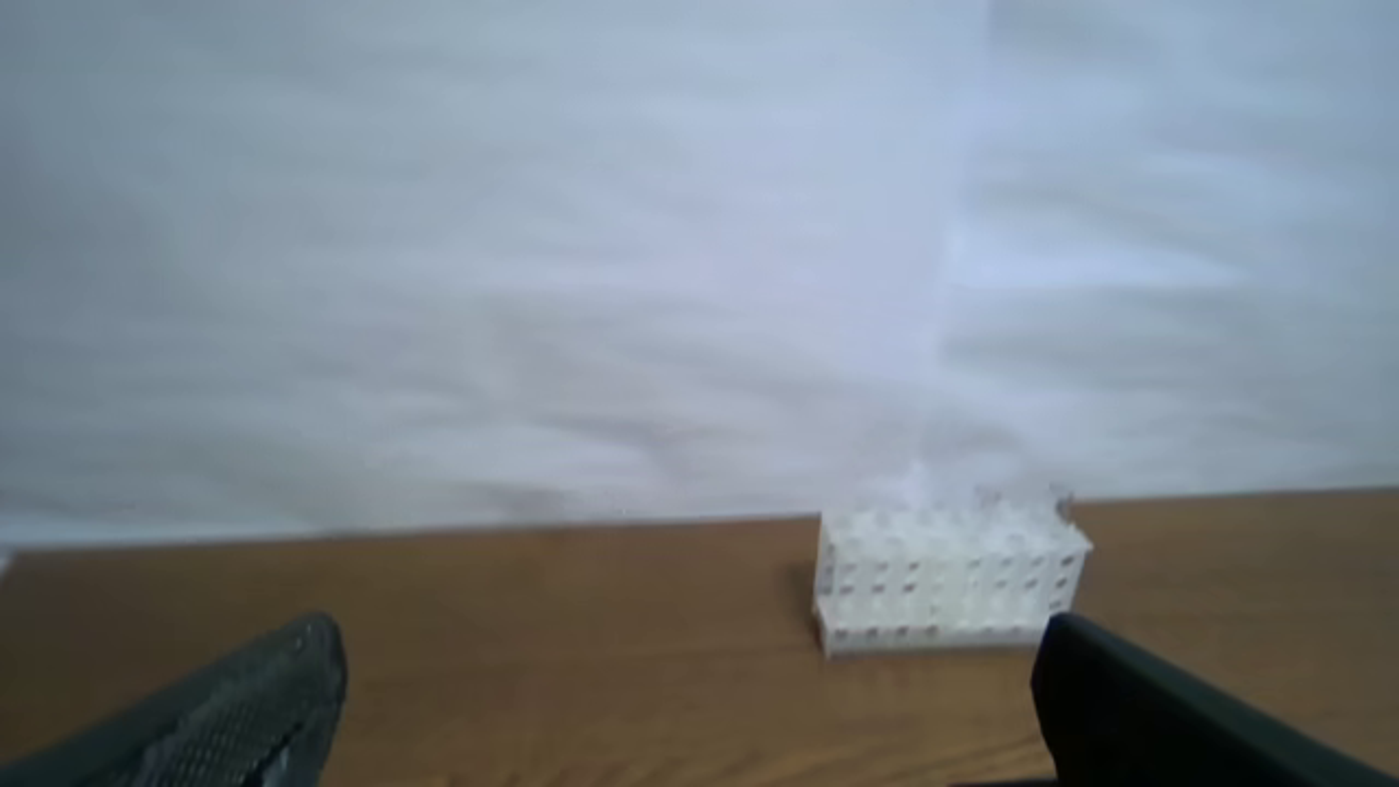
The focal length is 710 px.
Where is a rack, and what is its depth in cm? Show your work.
Position in the image: (951, 578)
Edges: (814, 579), (1083, 564)
Span in pixels = sqrt((1083 - 814)^2 + (579 - 564)^2) = 269 px
Actual span ≈ 18.8 cm
Depth = focal length * actual span / span in pixels = 710 * 18.8 / 269 = 49.6 cm
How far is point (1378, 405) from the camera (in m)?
0.689
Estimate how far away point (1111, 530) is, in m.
0.655
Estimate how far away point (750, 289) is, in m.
0.579
